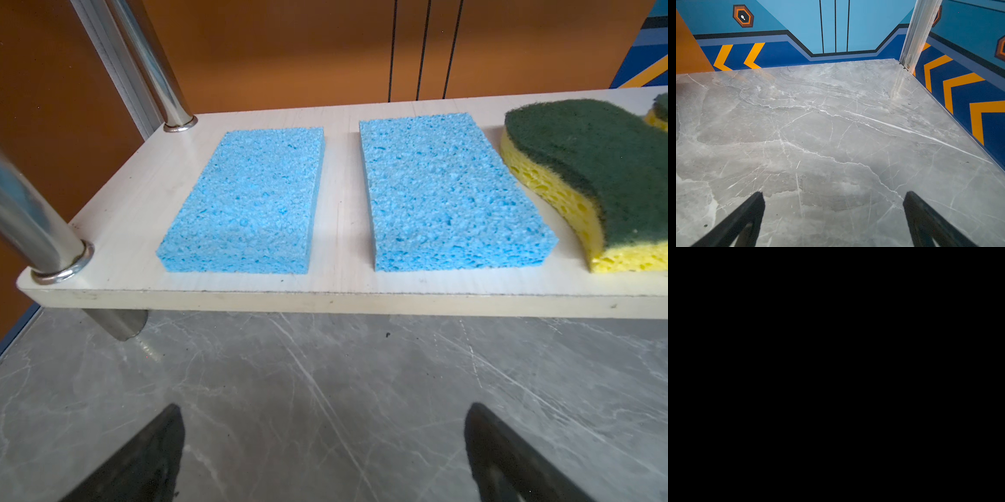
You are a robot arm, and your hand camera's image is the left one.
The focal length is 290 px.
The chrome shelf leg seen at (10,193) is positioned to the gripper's left.
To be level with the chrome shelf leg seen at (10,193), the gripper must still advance 69 millimeters.
